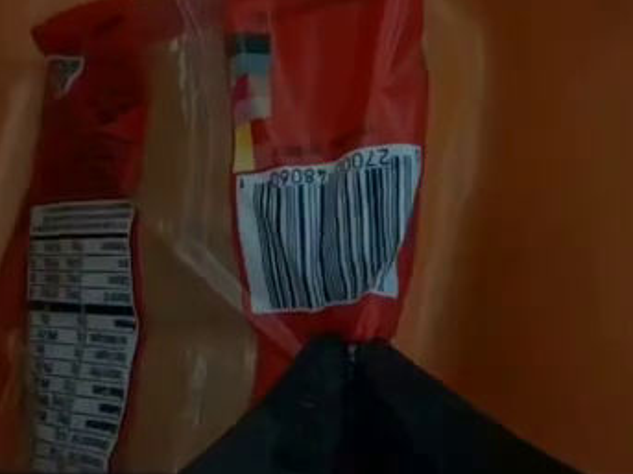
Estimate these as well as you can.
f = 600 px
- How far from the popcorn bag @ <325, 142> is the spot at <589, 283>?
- Somewhere around 8.1 cm.
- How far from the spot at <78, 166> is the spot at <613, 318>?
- Somewhere around 12.9 cm.
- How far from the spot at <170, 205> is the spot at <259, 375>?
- Somewhere around 4.0 cm.
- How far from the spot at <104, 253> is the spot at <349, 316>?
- Somewhere around 6.0 cm.
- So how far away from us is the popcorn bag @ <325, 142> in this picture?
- 11.0 cm, roughly.
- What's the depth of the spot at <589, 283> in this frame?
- Close to 14.8 cm.
